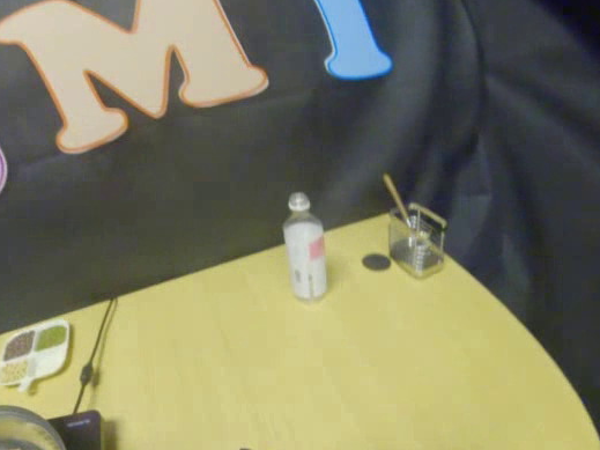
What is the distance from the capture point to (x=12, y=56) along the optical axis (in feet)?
1.286

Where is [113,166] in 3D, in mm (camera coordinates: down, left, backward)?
(-121, 290, -550)

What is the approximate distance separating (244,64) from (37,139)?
364 mm

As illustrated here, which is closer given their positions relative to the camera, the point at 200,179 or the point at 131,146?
the point at 131,146

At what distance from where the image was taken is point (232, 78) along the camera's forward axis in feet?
1.902

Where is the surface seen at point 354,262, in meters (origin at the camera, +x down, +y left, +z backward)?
(0.076, -0.109, -0.733)

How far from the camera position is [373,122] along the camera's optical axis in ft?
2.413

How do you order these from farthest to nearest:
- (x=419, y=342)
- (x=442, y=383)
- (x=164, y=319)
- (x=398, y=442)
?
(x=164, y=319), (x=419, y=342), (x=442, y=383), (x=398, y=442)

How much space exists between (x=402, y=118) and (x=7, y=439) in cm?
92.2

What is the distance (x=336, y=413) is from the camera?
0.409m

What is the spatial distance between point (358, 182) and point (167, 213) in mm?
403

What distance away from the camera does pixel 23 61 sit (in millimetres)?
405

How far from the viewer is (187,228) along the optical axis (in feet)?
2.183

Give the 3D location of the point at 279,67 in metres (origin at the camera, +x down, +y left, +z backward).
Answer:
(-0.312, 0.004, -0.608)

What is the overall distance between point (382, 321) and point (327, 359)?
0.123 m

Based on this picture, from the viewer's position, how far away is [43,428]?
250 mm

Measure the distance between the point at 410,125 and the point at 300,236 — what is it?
42.9 cm

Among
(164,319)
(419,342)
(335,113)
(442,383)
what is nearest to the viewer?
(442,383)

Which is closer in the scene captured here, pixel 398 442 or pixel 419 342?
pixel 398 442

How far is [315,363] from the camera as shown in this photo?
19.36 inches

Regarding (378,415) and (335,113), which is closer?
(378,415)

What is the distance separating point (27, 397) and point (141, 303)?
0.299 m

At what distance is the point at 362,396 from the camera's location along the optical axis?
434 mm
